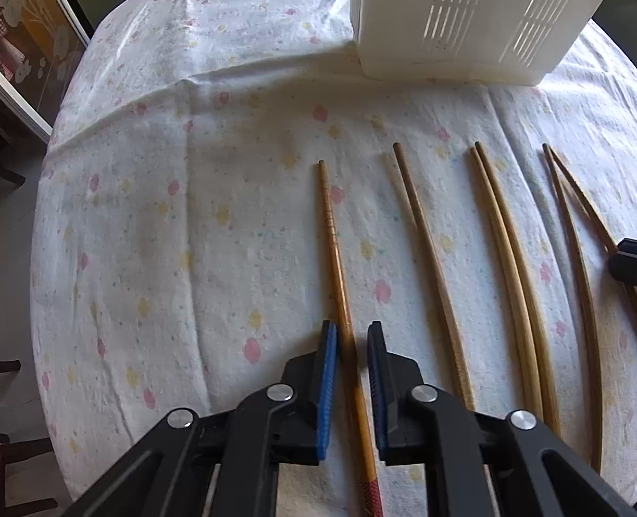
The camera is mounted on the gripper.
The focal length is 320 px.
1. Work out how far the point at (462, 236) is from the camera's viewpoint.
Somewhere near 0.138 m.
2. Check: the point at (274, 141) nearer than 0.07 m to camera? Reply YES or NO.
NO
3. Straight-line distance, the point at (216, 268) to the point at (274, 141)?
It comes to 0.070 m.
4. what depth is the point at (216, 268) at
That's 0.140 m.
5. What's the depth to the point at (297, 406)?
The point at (297, 406) sits about 0.079 m away.
6. What distance separates the point at (112, 87) from the camera?
It's about 0.181 m away.
